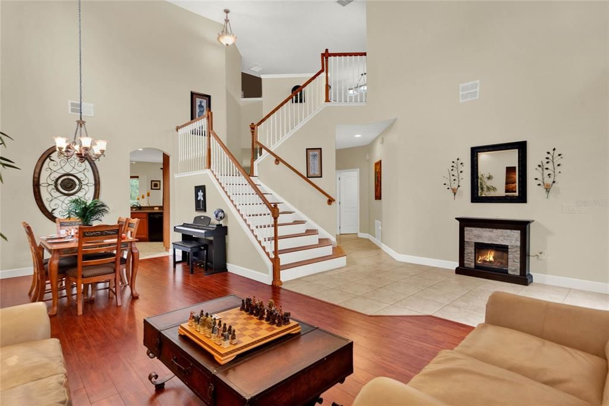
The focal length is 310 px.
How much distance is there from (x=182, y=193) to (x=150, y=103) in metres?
2.13

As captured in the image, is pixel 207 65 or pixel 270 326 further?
pixel 207 65

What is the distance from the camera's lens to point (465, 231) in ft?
17.0

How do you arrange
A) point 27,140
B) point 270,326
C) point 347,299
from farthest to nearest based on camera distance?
point 27,140, point 347,299, point 270,326

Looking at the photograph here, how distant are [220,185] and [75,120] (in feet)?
10.5

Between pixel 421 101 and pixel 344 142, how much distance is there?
10.1ft

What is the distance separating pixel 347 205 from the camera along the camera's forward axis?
10305mm

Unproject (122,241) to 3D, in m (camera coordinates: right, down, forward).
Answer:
(-2.30, 0.49, 3.88)

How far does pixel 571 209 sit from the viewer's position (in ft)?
14.3

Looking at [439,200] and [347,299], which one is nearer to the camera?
[347,299]

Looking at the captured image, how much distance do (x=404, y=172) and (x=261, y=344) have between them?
5193mm

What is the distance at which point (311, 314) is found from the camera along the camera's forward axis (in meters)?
3.45

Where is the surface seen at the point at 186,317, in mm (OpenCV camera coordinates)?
(-835, 805, 2166)

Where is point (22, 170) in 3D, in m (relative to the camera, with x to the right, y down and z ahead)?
(-4.98, -0.57, 5.42)

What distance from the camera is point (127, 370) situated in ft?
7.71

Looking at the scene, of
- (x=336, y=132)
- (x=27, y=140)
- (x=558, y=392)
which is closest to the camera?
(x=558, y=392)

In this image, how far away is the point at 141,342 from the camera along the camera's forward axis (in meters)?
2.84

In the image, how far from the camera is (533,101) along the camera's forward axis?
4605 millimetres

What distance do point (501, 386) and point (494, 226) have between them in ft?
13.4

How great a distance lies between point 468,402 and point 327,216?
5655 millimetres

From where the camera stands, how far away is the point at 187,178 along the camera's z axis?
673 centimetres

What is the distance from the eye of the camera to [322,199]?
22.6 feet

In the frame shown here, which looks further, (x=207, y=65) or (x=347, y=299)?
(x=207, y=65)
